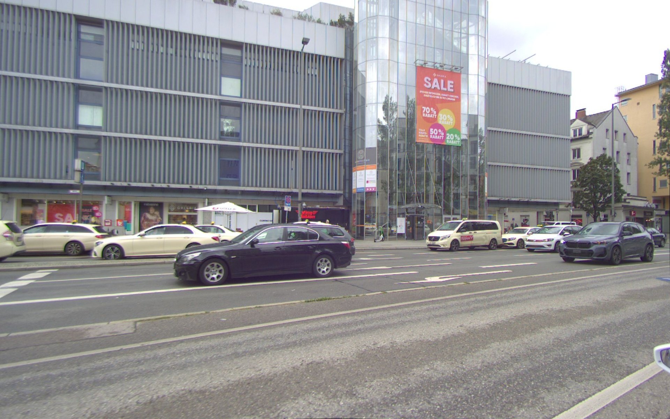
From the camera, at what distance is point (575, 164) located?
55.1 m

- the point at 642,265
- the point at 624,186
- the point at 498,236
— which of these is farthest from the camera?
the point at 624,186

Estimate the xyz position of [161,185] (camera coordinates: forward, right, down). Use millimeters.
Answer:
(30491, -15620, -2263)

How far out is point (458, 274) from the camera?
30.1 ft

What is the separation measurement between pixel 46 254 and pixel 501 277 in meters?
16.2

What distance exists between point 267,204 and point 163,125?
11.5 meters

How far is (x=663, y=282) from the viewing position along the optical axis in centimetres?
742

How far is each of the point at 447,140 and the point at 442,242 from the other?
15.3 meters

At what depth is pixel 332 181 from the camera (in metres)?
34.7

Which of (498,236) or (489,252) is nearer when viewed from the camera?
(489,252)

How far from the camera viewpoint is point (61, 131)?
2812cm

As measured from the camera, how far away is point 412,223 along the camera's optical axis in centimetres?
3078

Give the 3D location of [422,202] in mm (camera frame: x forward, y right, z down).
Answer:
(31401, 7747, -863)

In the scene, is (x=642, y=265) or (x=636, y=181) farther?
(x=636, y=181)

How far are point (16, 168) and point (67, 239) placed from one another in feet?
56.7

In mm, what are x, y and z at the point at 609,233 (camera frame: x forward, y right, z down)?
(13309, 10551, 803)

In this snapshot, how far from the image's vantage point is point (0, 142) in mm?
26860

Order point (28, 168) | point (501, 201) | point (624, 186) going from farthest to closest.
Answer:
1. point (624, 186)
2. point (501, 201)
3. point (28, 168)

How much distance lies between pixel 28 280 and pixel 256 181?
24.7 metres

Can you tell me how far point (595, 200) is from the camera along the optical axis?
5249 cm

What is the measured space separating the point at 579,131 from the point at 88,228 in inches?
2542

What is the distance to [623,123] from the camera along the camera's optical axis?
5804 centimetres

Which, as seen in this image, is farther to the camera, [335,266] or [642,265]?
[642,265]
